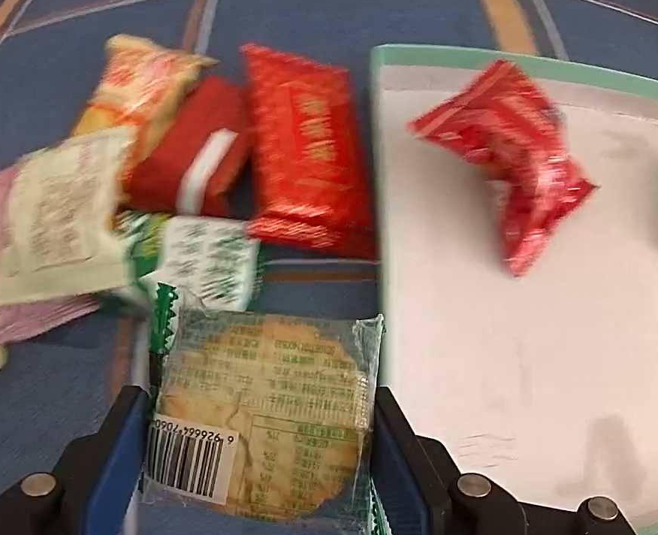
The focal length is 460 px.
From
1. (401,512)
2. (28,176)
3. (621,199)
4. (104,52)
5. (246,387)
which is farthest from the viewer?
(104,52)

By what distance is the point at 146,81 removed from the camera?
8.15 inches

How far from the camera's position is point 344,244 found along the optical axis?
20.0 centimetres

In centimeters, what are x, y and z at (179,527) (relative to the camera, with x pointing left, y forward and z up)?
(5.6, 15.8, -10.5)

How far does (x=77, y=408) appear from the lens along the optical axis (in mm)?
178

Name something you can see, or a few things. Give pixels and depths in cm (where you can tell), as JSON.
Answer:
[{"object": "red packet", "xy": [504, 158], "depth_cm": 17.7}, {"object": "clear round-cracker packet", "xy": [264, 421]}]

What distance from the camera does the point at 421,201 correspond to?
214 millimetres

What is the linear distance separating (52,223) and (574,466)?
0.243 meters

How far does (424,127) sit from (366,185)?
0.135 feet

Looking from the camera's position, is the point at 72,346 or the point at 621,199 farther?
the point at 621,199

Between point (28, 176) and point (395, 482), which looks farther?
point (28, 176)

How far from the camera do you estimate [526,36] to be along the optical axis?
0.864 ft

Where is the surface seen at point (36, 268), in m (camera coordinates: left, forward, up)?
(0.120, 0.163, 0.000)

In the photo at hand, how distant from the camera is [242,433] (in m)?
0.102

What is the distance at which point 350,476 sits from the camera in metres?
0.099

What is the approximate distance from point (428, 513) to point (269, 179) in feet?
0.475

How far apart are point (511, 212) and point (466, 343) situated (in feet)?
0.194

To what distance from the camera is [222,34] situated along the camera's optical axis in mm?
267
